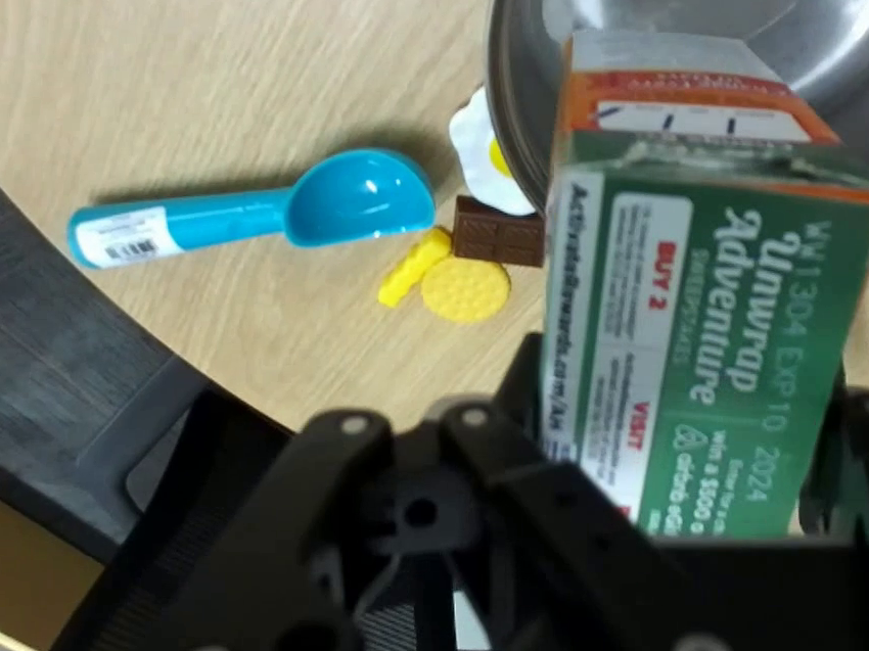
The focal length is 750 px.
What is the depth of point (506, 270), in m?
0.401
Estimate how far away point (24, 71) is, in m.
0.330
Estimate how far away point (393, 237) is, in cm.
38.7
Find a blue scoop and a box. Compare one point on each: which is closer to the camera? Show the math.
Blue scoop: pixel (261, 215), depth ≈ 34.7 cm
Box: pixel (709, 328), depth ≈ 11.8 cm
Depths: 11.8 < 34.7
Answer: box
